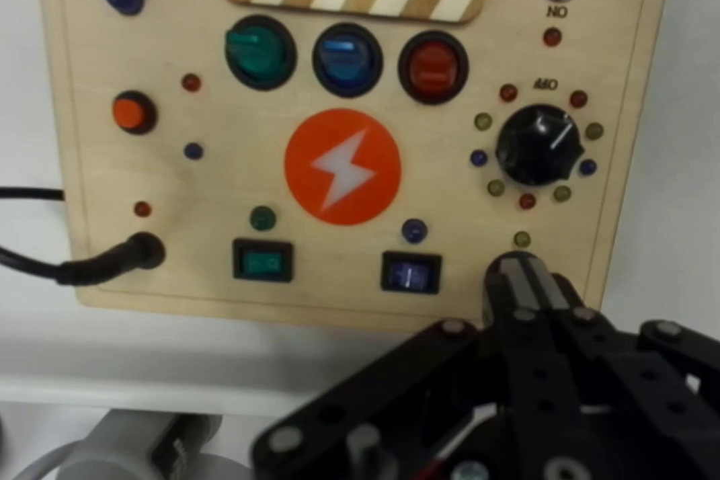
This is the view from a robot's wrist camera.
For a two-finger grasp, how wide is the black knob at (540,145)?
About 1.0 in, judging by the image.
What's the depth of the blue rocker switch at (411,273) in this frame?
6.8 in from the camera.
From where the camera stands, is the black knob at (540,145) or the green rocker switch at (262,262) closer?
The black knob is in front.
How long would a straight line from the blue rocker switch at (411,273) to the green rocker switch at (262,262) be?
My estimate is 2.1 in.
